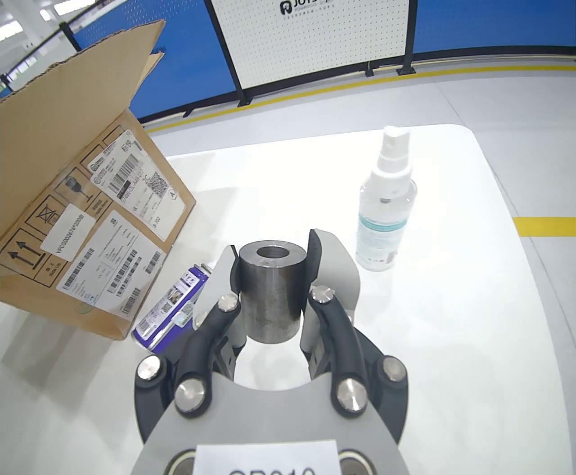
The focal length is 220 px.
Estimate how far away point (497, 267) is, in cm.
19.9
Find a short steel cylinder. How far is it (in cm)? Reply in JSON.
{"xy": [271, 266], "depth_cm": 10.0}
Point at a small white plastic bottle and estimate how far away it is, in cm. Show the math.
Pixel: (389, 193)
Edges: (360, 190), (412, 207)
Span in pixels = sqrt((412 - 360)^2 + (207 - 190)^2) = 55 px
Actual span ≈ 3.9 cm
Depth = focal length * actual span / span in pixels = 220 * 3.9 / 55 = 15.6 cm
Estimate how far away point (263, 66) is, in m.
2.020
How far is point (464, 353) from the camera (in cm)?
17.0
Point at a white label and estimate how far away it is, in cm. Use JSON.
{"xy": [124, 172], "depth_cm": 25.2}
